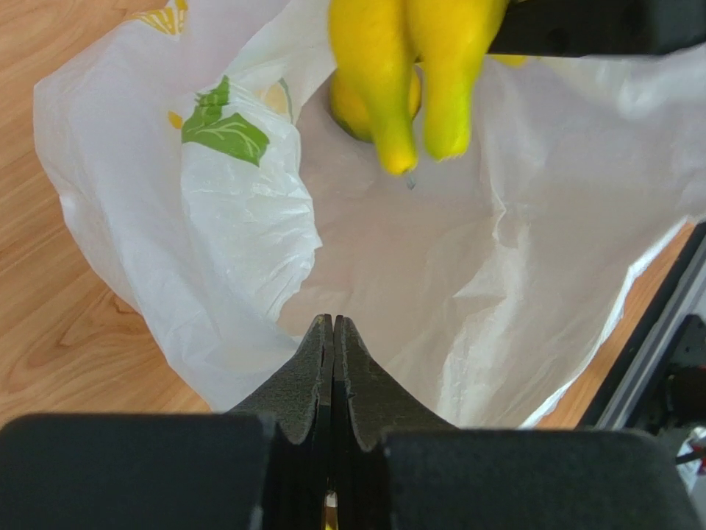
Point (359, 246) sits 33cm from the camera.
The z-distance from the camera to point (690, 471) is 53cm.
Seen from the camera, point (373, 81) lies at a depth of 16cm.
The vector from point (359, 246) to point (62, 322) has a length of 20cm.
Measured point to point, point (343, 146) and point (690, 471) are 52cm apart.
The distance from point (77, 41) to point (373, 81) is 28cm.
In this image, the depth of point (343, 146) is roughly 36cm.
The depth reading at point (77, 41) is 33cm.
